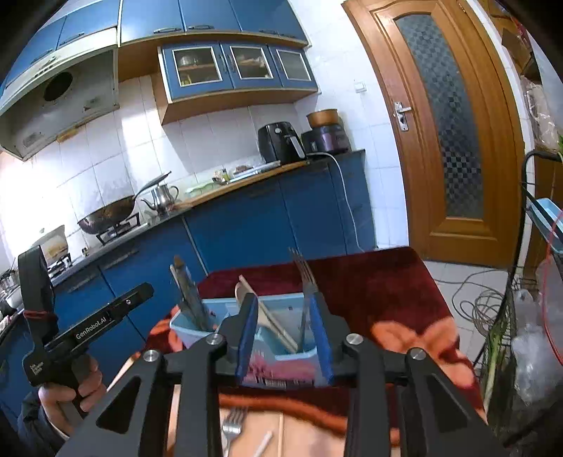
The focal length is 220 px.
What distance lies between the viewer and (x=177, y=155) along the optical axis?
3.659 ft

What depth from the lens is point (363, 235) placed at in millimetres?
1491

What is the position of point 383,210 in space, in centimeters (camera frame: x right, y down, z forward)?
(74.5, -24.9, 145.6)

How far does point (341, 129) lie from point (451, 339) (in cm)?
142.0

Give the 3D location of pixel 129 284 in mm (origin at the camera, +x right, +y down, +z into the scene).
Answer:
(-560, 147, 638)

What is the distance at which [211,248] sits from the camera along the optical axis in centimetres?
83.0

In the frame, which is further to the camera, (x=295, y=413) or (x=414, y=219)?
(x=414, y=219)

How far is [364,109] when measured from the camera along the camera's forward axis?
1173 millimetres

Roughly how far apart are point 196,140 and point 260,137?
40.7 centimetres

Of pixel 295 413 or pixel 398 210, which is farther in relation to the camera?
pixel 398 210

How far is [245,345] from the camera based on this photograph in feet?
0.276

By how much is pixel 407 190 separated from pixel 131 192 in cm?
164.7

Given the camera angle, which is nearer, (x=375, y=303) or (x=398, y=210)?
(x=375, y=303)

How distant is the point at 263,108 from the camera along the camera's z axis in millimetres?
1396

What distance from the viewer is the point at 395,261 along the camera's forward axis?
407 millimetres

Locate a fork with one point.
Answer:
[306,281]

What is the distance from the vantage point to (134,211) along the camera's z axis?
3.152ft

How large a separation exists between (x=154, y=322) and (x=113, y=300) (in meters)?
0.702
